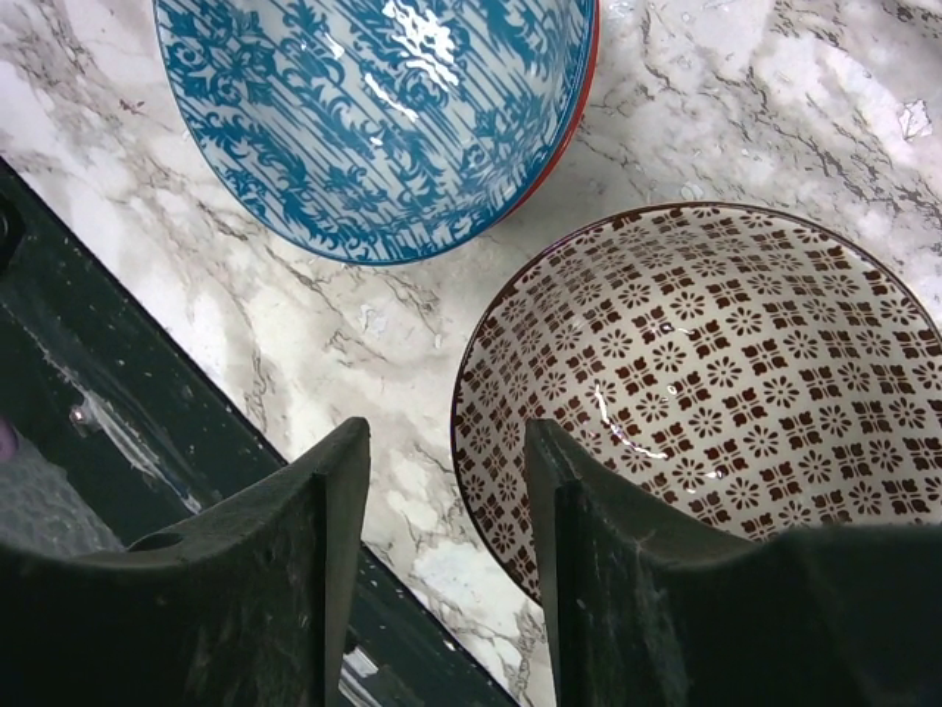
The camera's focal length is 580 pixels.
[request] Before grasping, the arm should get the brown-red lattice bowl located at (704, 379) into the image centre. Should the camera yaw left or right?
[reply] right
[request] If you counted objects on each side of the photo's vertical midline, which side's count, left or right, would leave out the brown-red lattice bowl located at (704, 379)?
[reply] left
